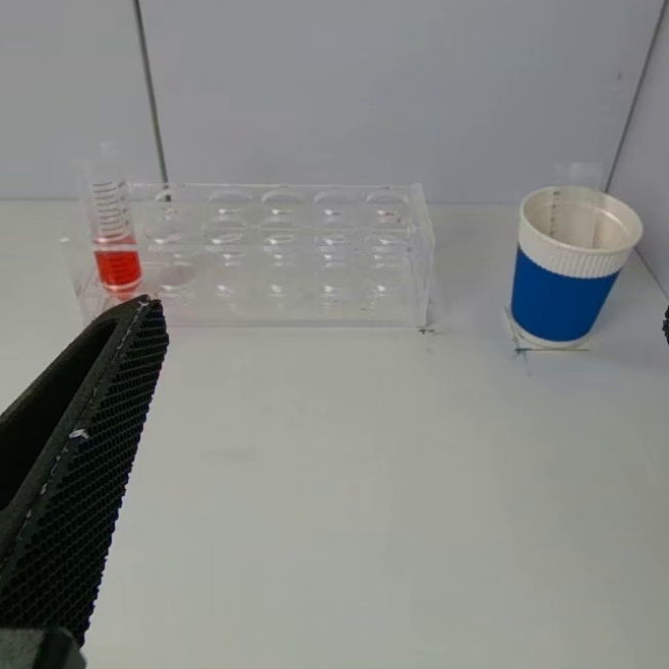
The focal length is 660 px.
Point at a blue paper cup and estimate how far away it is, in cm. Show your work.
Pixel: (579, 226)
Edge pixels: (567, 347), (585, 187)
Size in the image = sqrt((585 - 567)**2 + (347 - 187)**2) = 161 px
Real size ~ 10.8 cm
Distance = focal length * real size / size in the image = 660 * 10.8 / 161 = 44.3 cm
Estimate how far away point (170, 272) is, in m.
0.455
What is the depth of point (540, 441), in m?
0.397
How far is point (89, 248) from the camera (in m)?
0.435
